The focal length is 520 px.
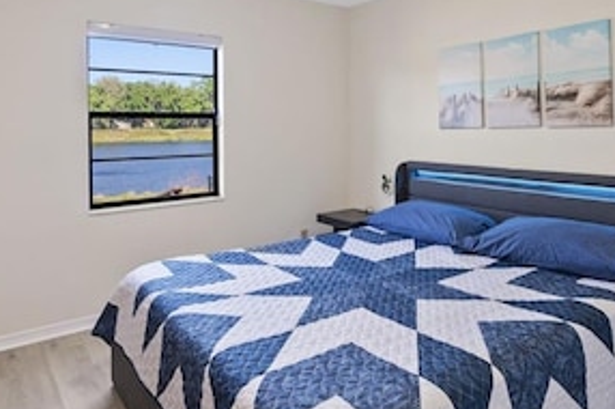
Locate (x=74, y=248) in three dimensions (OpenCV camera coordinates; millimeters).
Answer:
(-1457, 241, 3721)

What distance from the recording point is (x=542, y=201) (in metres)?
2.96

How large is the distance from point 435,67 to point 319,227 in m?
1.82

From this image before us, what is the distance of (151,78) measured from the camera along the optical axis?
12.9 feet

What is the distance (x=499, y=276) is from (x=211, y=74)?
2.73 metres

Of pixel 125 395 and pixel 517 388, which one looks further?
pixel 125 395

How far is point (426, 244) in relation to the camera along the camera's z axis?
10.4ft

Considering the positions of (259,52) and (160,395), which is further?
(259,52)

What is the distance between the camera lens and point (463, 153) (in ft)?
11.8

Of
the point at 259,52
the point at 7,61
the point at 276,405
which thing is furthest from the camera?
the point at 259,52

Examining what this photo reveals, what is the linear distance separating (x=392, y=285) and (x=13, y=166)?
8.13 ft

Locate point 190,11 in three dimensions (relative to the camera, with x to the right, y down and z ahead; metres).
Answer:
(-0.83, -1.45, 3.85)

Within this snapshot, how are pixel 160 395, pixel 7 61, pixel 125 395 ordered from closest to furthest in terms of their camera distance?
pixel 160 395, pixel 125 395, pixel 7 61

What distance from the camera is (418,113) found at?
3959mm

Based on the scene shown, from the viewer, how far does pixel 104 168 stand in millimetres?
3824

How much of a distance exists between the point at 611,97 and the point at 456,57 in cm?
119

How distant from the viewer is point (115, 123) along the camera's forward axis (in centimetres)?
381

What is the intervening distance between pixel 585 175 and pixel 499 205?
1.92ft

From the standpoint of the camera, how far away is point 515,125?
3171mm

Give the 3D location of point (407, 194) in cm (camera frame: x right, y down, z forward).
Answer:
(82, -10, 401)

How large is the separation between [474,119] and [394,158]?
3.10 feet

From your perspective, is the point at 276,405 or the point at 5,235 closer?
the point at 276,405

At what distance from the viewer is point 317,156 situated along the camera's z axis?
4648 millimetres
